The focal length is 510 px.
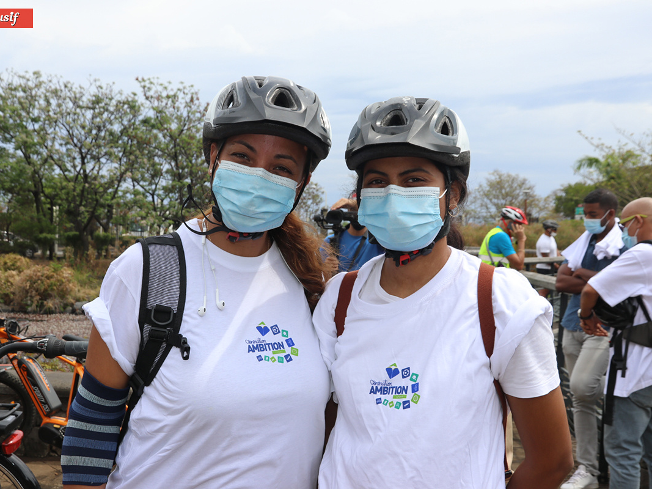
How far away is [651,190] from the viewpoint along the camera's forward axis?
57.0 feet

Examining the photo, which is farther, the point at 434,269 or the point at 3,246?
the point at 3,246

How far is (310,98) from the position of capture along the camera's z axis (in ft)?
6.78

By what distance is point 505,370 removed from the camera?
156cm

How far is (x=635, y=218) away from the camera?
3.66 metres

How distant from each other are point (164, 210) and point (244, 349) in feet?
45.5

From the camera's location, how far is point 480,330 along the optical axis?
160cm

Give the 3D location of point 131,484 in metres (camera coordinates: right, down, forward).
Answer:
(-0.64, 0.78, 1.63)

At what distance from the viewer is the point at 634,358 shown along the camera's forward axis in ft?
11.1

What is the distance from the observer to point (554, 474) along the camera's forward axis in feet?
5.50

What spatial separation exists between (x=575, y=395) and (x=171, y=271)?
3.66 metres

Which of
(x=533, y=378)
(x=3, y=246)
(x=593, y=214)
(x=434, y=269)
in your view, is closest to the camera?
(x=533, y=378)

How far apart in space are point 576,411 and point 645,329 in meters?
1.16

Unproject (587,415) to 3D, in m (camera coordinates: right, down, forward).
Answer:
(2.13, 1.39, 4.16)

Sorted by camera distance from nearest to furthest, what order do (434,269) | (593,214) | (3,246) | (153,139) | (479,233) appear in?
1. (434,269)
2. (593,214)
3. (153,139)
4. (3,246)
5. (479,233)

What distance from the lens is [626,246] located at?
4204 millimetres

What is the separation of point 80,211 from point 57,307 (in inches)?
349

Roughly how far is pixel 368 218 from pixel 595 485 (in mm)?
3608

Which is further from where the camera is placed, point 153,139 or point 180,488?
point 153,139

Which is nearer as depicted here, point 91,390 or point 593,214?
point 91,390

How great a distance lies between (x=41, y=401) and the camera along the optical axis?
3.74m

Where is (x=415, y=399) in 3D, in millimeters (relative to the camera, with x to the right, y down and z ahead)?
(278, 484, 1586)

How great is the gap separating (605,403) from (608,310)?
2.11 feet
